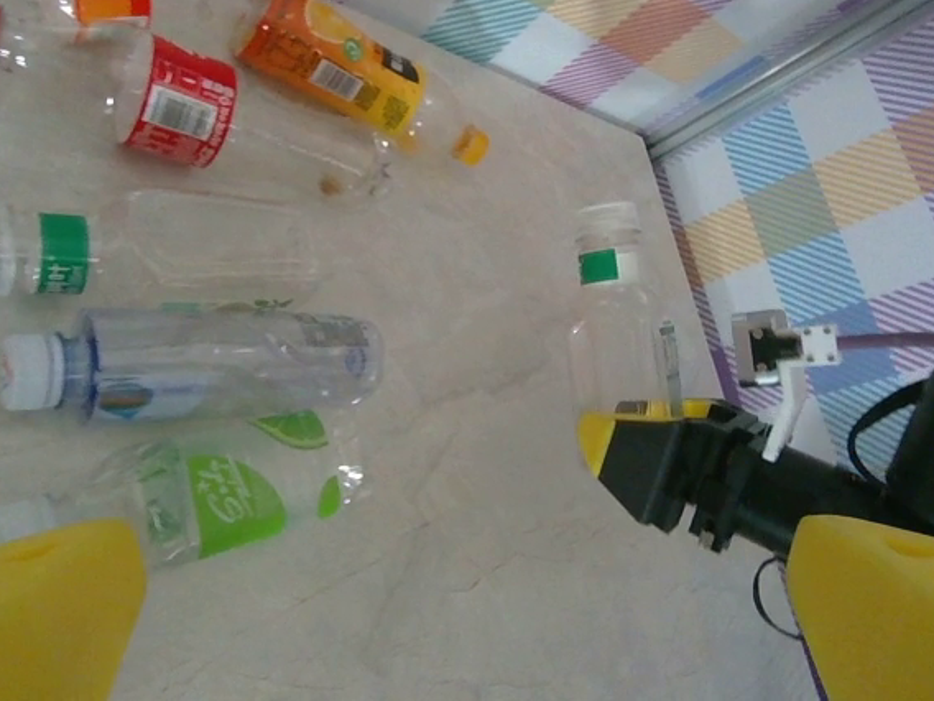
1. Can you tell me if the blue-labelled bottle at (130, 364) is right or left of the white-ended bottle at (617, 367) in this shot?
left
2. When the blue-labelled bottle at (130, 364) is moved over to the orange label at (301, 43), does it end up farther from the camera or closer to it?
farther
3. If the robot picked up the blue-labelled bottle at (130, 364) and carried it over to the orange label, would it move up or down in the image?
up
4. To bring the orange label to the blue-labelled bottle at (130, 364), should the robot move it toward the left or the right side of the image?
left
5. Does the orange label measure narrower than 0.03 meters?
Nope.
